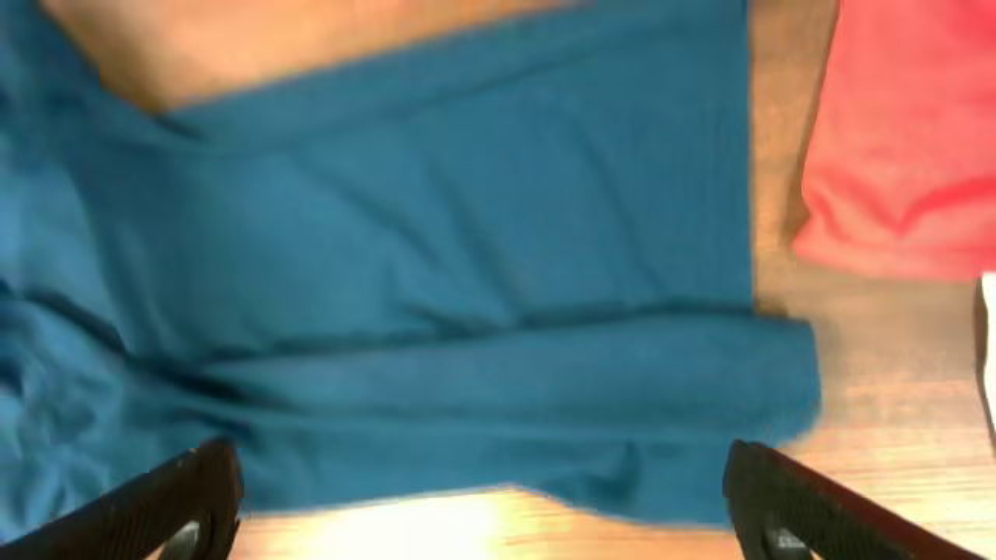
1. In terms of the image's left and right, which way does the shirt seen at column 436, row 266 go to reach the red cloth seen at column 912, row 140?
right
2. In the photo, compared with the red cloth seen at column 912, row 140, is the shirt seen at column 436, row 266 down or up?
down
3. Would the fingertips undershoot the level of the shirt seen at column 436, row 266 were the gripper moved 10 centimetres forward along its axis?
Yes.
